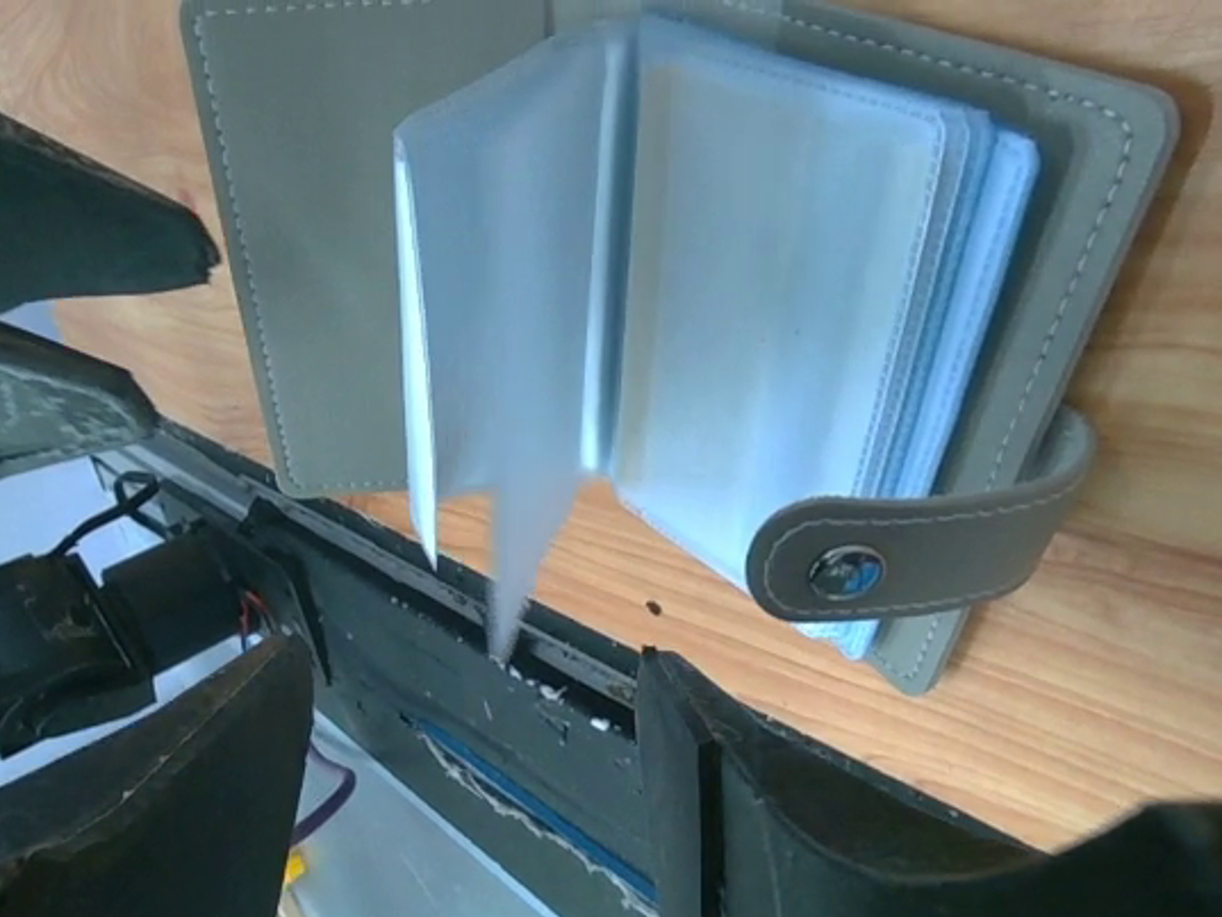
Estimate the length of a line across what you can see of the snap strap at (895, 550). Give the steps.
True span ≈ 4.4 cm
Endpoints: (755, 600), (1079, 485)
Span in the image = √((1079 − 755)² + (600 − 485)²) = 344 px
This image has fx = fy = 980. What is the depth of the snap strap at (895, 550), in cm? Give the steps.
Depth = focal length × true span / span in the image = 980 × 4.4 / 344 = 12.5 cm
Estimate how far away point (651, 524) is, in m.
0.207
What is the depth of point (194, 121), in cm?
33.5
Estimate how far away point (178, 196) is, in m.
0.378
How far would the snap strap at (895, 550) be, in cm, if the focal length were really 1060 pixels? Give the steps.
Depth = focal length × true span / span in the image = 1060 × 4.4 / 344 = 13.6 cm
